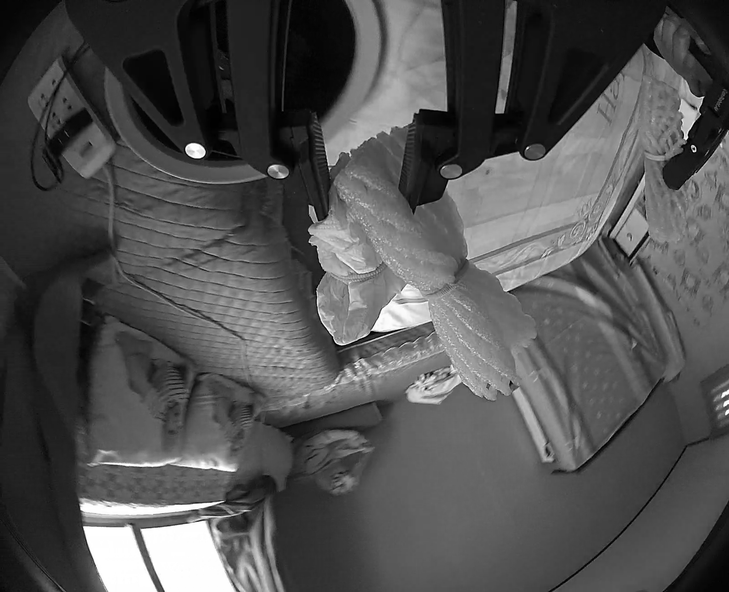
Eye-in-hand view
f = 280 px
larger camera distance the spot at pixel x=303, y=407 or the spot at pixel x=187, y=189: The spot at pixel x=303, y=407.
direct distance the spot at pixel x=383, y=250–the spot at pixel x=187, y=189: 39.1 cm.
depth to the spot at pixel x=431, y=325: 142.2 cm.
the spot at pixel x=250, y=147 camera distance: 6.5 cm.
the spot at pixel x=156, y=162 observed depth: 20.7 cm.
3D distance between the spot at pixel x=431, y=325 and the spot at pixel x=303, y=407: 82.6 cm.
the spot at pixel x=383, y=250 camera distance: 10.7 cm.
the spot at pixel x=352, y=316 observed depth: 15.9 cm.
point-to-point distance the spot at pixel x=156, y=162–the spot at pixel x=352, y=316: 26.3 cm.
